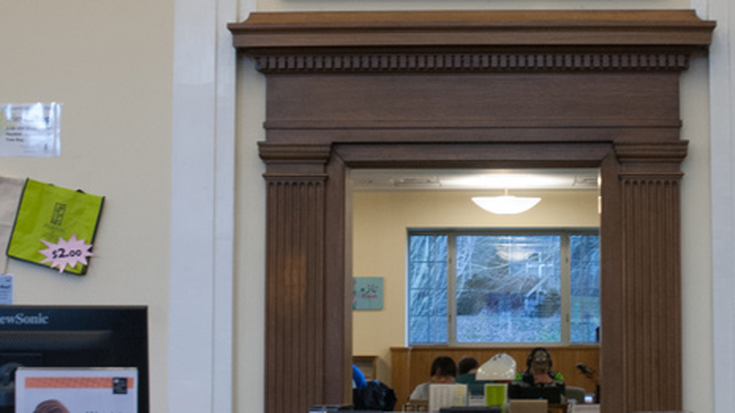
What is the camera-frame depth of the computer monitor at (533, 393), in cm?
732.0
